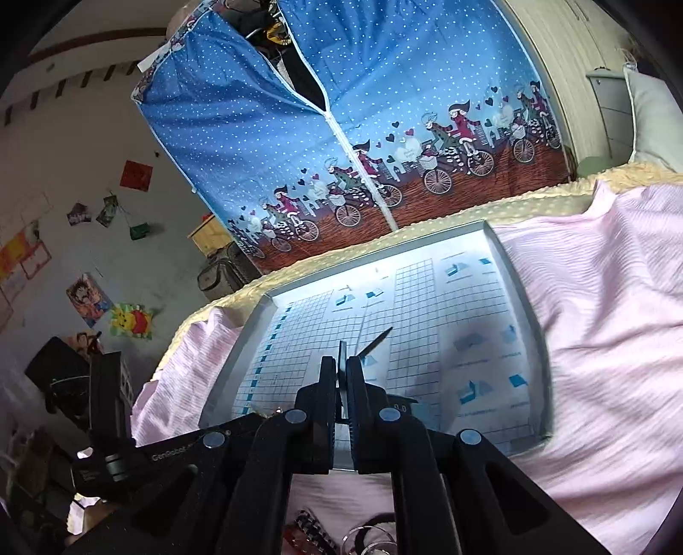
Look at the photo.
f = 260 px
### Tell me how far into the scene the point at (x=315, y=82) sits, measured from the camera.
approx. 26.7 in

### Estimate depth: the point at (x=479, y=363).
approx. 7.2 in

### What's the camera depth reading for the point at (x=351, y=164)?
approx. 32.5 in

